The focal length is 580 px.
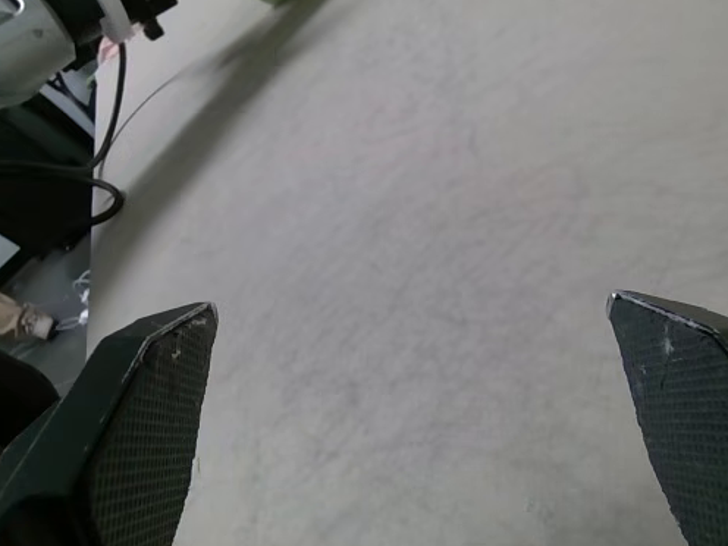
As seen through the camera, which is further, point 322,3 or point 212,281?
point 322,3

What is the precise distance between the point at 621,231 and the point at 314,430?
9.7cm

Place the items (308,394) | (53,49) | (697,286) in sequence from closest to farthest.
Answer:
(697,286)
(308,394)
(53,49)

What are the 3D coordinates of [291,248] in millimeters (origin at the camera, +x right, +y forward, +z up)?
(-27, 220, 9)

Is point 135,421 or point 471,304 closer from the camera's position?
point 135,421

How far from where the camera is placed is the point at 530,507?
0.385ft

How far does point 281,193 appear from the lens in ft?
0.807

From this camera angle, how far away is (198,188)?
0.301 metres

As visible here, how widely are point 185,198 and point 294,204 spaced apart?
0.096m

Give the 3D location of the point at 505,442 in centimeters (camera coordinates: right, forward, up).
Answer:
(3.1, 12.7, -3.7)

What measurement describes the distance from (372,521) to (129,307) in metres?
0.184

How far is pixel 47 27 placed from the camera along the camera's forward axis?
11.89 inches

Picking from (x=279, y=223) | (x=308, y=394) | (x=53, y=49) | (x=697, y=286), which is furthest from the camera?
(x=53, y=49)

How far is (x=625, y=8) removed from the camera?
179 millimetres

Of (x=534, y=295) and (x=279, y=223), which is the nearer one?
(x=534, y=295)

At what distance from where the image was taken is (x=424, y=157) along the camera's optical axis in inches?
7.76

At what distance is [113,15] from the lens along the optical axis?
0.319 meters

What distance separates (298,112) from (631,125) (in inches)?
6.46

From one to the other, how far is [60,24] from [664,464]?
1.128 ft

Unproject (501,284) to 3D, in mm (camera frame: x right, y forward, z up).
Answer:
(36, 151, -3)

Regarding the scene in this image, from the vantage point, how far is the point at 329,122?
251 millimetres

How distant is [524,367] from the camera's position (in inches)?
5.25

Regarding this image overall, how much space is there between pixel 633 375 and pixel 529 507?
0.041 m
